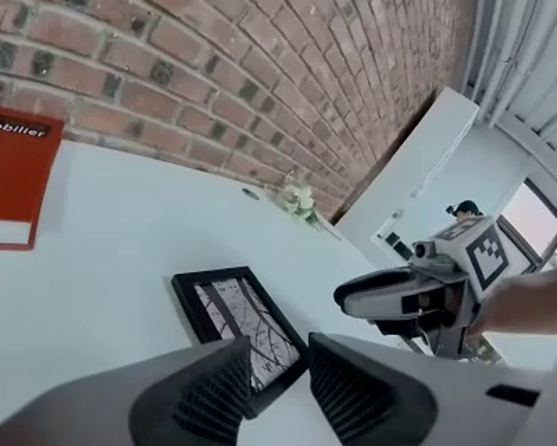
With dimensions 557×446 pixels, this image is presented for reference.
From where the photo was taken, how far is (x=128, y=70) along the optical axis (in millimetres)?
262

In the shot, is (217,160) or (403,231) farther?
(403,231)

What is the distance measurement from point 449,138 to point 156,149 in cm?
153.8

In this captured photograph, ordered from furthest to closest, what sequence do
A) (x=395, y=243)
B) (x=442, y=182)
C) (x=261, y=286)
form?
(x=442, y=182), (x=395, y=243), (x=261, y=286)

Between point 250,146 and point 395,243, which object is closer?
point 250,146

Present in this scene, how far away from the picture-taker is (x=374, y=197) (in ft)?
4.297

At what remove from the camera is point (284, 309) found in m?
0.290

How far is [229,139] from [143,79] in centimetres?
25.1

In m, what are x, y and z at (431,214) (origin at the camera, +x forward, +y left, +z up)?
(2.193, -1.824, 0.107)

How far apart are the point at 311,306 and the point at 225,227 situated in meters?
0.206

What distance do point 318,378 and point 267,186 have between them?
69.6cm

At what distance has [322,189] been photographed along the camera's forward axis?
107.5 centimetres

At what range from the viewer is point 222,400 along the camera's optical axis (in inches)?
3.09

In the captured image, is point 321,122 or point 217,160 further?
point 321,122

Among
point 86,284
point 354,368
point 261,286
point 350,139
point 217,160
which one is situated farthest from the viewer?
point 350,139

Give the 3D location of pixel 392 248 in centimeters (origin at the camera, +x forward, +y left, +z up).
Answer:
(186.3, -109.2, -23.7)

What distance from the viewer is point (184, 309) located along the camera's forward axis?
0.191 meters

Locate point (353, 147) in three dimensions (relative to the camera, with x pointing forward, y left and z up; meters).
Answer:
(0.973, -0.370, 0.371)

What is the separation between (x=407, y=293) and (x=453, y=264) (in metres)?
0.062

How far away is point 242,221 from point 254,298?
20.7cm

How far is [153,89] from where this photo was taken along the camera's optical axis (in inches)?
12.37

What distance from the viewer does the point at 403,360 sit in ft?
0.218

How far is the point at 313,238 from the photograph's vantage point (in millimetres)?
631
